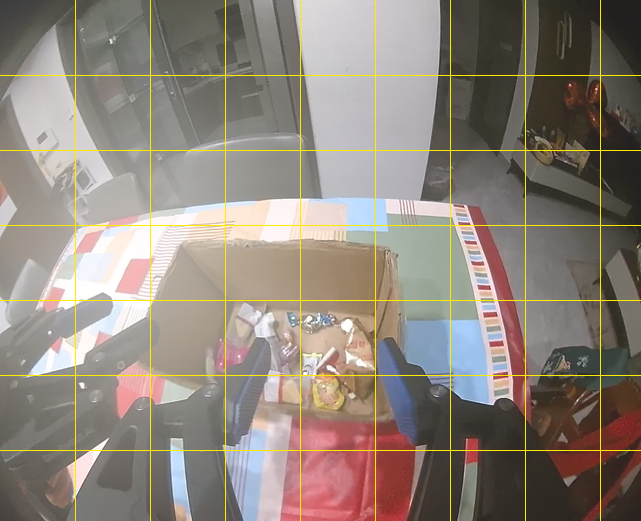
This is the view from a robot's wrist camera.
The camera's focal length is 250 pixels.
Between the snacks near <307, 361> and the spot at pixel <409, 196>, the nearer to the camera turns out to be the snacks near <307, 361>.
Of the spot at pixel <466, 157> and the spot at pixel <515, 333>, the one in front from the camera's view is the spot at pixel <515, 333>.
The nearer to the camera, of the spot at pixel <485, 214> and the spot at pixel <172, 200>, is the spot at pixel <485, 214>.
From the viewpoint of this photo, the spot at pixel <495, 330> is 0.3 m away.
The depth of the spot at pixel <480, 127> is 2.1 m.
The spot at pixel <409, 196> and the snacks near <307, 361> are 1.3 m apart.
